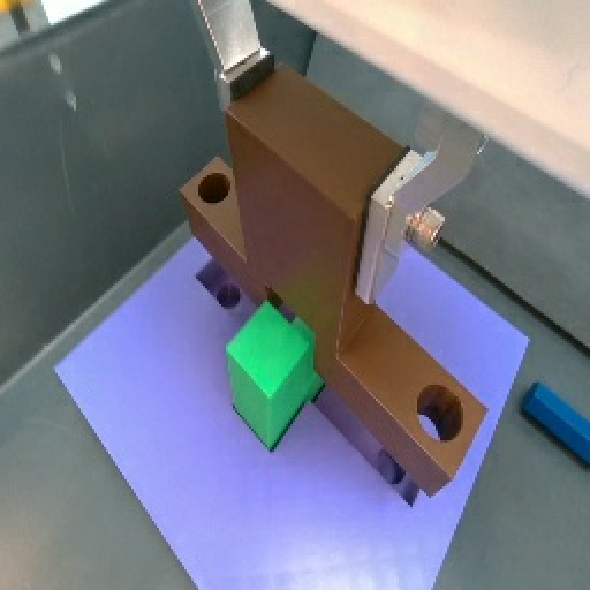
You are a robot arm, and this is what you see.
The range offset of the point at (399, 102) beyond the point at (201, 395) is 14.7 centimetres.
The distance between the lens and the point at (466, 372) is 24.0 centimetres.
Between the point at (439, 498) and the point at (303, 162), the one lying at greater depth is the point at (439, 498).
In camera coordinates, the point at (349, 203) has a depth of 10.7 centimetres.
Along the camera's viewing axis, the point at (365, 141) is 11.9 centimetres out.
